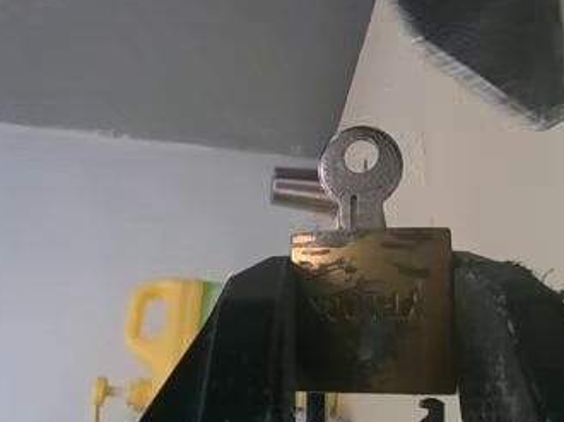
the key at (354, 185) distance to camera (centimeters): 10.7
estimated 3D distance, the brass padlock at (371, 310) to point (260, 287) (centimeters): 1.7
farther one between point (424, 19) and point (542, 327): point (424, 19)
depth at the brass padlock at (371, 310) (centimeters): 9.4
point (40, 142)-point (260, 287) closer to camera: point (260, 287)
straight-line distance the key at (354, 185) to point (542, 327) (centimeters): 4.2
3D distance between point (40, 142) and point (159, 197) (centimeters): 17.1
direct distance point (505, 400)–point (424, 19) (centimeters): 6.5
